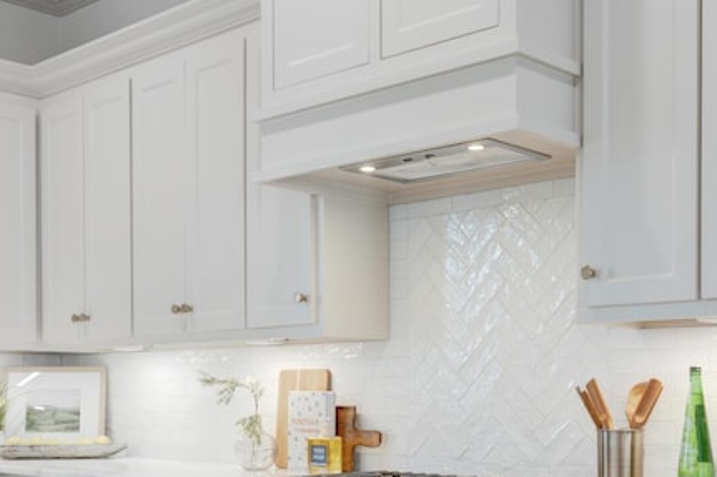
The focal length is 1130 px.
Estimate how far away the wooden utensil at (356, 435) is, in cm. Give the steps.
Edge pixels: (340, 405), (351, 471)
Actual size ≈ 22.6 cm
Size in the image = √((351 - 340)² + (471 - 405)²) = 67 px
Distance = focal length · actual size / size in the image = 1130 · 22.6 / 67 = 381.2 cm
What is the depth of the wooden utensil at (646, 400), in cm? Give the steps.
Edge pixels: (654, 377), (630, 429)
Actual size ≈ 14.9 cm
Size in the image = √((654 - 630)² + (429 - 377)²) = 57 px
Distance = focal length · actual size / size in the image = 1130 · 14.9 / 57 = 295.4 cm
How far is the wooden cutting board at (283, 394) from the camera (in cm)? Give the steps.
Edge pixels: (291, 369), (284, 469)
Actual size ≈ 35.4 cm
Size in the image = √((291 - 284)² + (469 - 369)²) = 100 px
Distance = focal length · actual size / size in the image = 1130 · 35.4 / 100 = 400.0 cm
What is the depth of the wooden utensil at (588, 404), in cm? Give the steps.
Edge pixels: (579, 385), (600, 428)
Actual size ≈ 12.8 cm
Size in the image = √((600 - 579)² + (428 - 385)²) = 48 px
Distance = focal length · actual size / size in the image = 1130 · 12.8 / 48 = 301.3 cm
